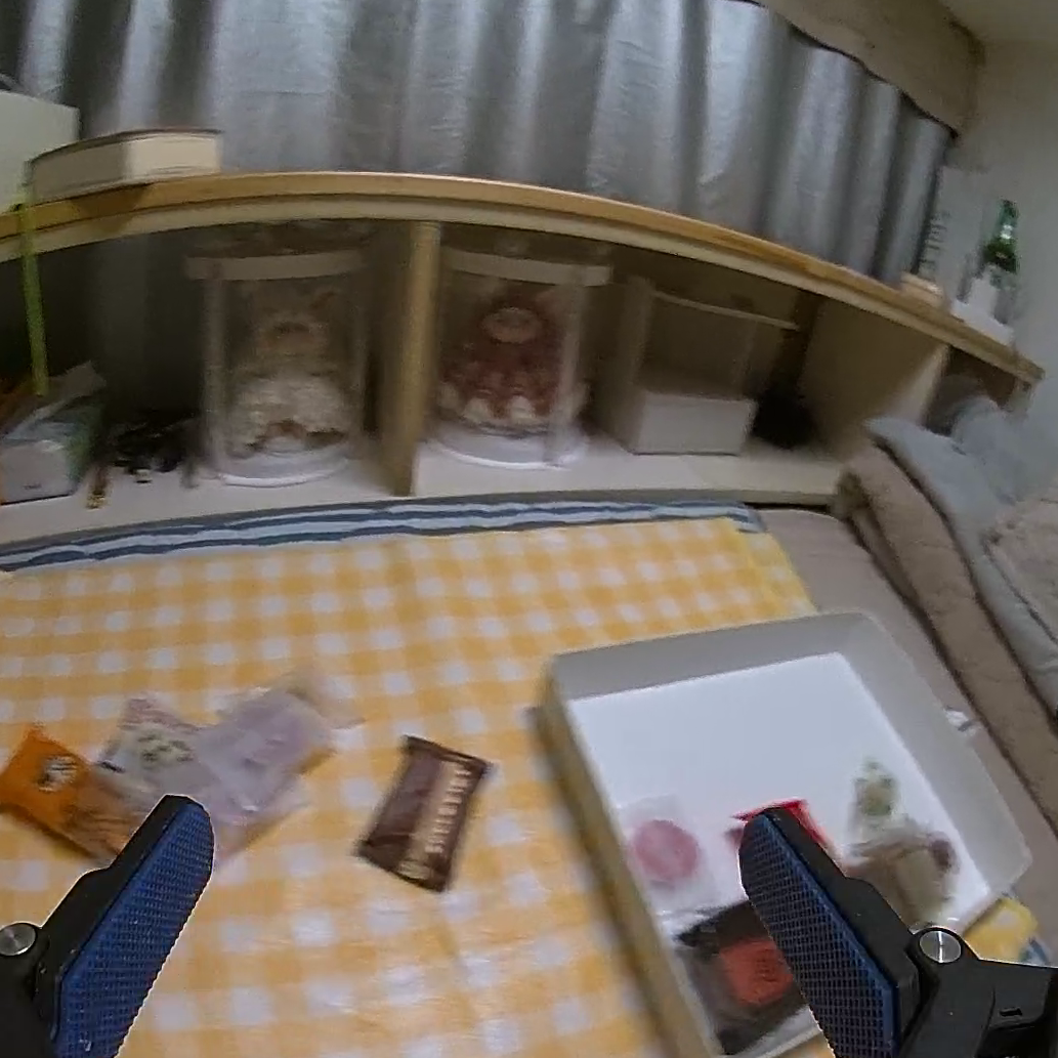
* **the brown bar at (425, 813) grip opening:** 5 cm
* **which nearer the yellow checked tablecloth at (372, 1016) vs the wooden wall shelf at (433, 207):** the yellow checked tablecloth
* **range the white tray at (689, 944) to the brown bar at (425, 813):** 16 cm
